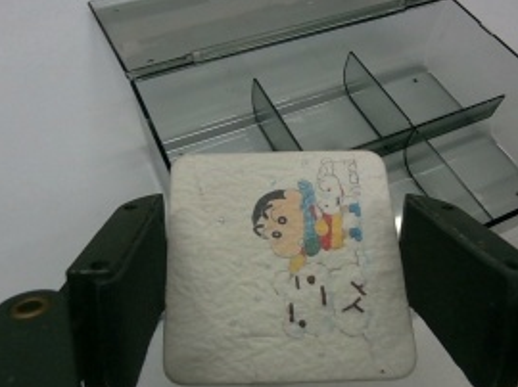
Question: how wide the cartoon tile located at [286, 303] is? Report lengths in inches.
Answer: Approximately 2.0 inches.

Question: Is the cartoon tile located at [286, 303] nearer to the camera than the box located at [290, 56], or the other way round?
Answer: The cartoon tile.

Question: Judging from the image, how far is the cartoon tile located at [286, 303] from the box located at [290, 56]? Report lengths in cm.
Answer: Approximately 16.5 centimetres.

